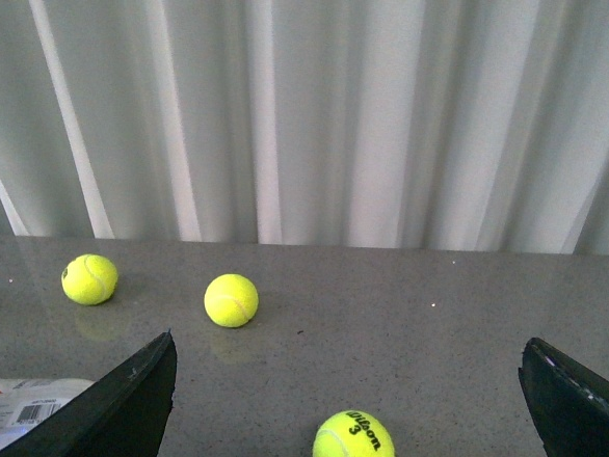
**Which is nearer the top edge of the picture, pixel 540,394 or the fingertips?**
the fingertips

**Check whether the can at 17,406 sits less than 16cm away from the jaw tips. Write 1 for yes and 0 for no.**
0

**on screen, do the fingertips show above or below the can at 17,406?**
above

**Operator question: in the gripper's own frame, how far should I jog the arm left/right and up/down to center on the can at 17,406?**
23.7cm to the left; 19.5cm down

